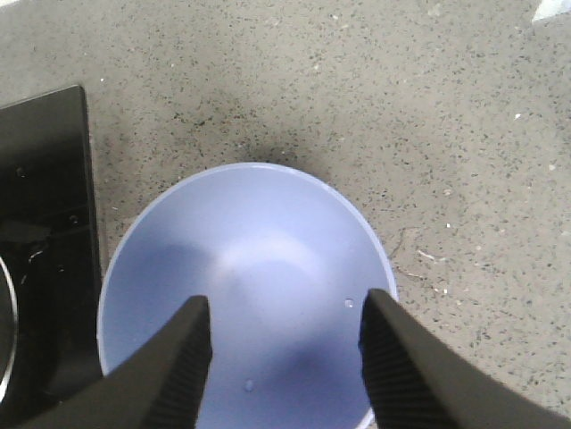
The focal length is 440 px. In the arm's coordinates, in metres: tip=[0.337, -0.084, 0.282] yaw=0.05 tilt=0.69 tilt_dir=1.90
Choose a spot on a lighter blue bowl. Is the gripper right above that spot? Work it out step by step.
Lighter blue bowl: at (284, 258)
Going straight down, the gripper lands at: (348, 331)
Offset right in the image ≈ -0.041 m
Offset up in the image ≈ 0.047 m
Image right, in the arm's axes = (cos(yaw), sin(yaw)) = (cos(0.05), sin(0.05)) = (0.999, 0.050)
Image up, in the arm's axes = (-sin(yaw), cos(yaw)) = (-0.050, 0.999)
Move = offset right × image right + offset up × image up = -0.041 × (0.999, 0.050) + 0.047 × (-0.050, 0.999) = (-0.043, 0.045) m
Target = tip + move = (0.337, -0.084) + (-0.043, 0.045) = (0.294, -0.039) m
Length of the move = √((-0.043)² + 0.045²) = 0.062 m
Lined up (within 0.02 m)? 0.062 ≥ 0.02, so no
